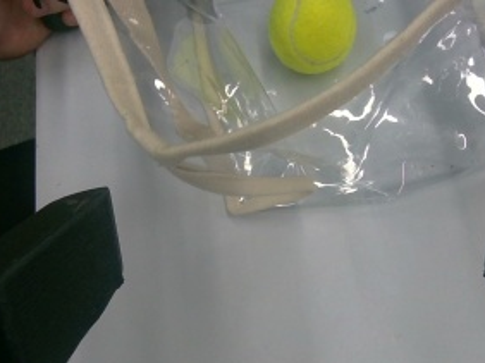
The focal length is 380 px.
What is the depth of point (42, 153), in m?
0.306
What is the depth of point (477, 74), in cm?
30.4
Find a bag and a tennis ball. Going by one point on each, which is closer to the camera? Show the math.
Bag: at (473, 79), depth ≈ 30.3 cm
Tennis ball: at (310, 23), depth ≈ 26.1 cm
Comparison: 26.1 < 30.3
Closer to the camera: tennis ball
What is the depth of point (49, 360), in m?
0.065
